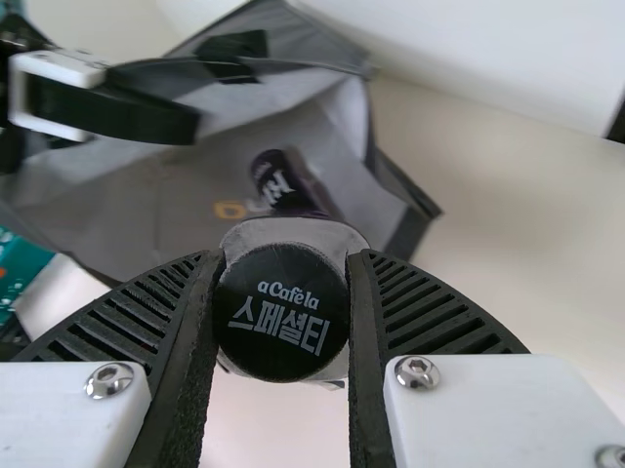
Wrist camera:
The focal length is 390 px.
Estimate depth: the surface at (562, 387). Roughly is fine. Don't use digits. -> Six centimetres
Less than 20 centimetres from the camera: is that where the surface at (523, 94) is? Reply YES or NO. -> NO
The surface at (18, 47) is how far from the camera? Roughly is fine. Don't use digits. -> Twenty centimetres
